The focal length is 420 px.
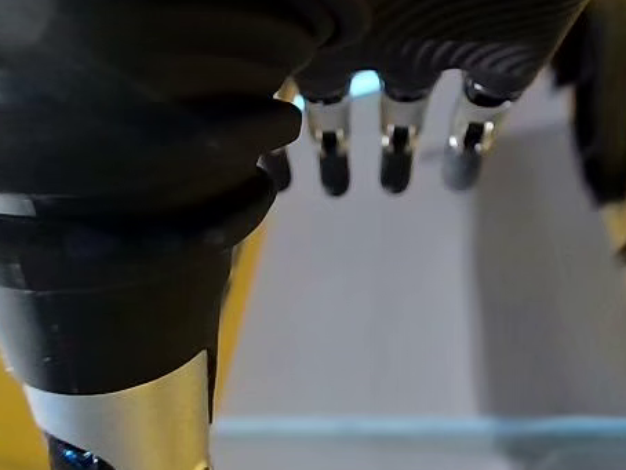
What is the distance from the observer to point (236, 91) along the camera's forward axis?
0.060 m

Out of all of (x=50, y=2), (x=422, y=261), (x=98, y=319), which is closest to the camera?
(x=50, y=2)

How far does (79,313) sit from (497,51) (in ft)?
0.301

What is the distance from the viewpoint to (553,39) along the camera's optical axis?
3.16 inches

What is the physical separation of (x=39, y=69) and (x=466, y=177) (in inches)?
6.27

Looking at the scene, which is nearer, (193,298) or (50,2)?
(50,2)

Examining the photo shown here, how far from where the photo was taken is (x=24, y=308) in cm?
6.6

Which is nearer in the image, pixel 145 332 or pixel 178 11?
pixel 178 11

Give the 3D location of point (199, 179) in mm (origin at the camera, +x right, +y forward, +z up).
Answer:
(-16, 62, 8)

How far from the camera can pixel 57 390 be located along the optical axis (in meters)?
0.077

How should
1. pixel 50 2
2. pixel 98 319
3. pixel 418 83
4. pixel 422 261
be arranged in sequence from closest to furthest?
pixel 50 2
pixel 98 319
pixel 418 83
pixel 422 261

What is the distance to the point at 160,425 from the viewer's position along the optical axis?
3.37 inches

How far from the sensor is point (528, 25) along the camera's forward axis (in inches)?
3.01

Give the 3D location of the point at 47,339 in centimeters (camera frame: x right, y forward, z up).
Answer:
(-4.2, 7.0, -1.7)

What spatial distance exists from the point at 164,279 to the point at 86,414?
0.118ft

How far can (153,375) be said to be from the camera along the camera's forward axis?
0.079m

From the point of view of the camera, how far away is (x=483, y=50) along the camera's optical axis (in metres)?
0.085

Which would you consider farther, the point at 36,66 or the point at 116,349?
the point at 116,349

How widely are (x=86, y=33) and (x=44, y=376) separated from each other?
0.058m

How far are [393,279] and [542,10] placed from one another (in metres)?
0.671

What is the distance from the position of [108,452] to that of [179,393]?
0.019m

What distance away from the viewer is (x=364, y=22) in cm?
6.6

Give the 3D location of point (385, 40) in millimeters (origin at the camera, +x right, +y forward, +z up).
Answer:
(15, 85, 40)
